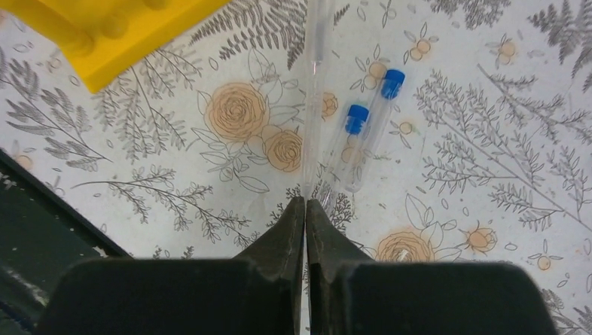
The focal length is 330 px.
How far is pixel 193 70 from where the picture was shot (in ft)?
0.706

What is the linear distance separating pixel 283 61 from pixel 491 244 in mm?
186

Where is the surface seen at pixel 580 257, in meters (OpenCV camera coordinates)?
(0.195, 0.062, 0.215)

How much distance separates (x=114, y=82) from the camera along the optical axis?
214mm

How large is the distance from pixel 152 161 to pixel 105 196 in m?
0.036

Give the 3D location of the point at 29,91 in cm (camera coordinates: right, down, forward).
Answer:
(-17.0, -4.9, 21.2)

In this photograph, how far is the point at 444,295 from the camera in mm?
31

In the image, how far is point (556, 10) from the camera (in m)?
0.223

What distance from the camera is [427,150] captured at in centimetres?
21.6

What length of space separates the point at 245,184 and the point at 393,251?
107 millimetres

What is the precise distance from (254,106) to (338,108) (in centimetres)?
5.6

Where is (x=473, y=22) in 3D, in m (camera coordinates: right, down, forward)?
(0.124, -0.102, 0.221)

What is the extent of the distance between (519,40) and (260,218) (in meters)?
0.218

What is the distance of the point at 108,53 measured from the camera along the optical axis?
20.0cm

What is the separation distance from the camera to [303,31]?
21.8 centimetres

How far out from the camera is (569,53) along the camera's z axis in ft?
0.727

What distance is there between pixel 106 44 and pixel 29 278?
0.152m

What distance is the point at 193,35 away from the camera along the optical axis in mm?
216
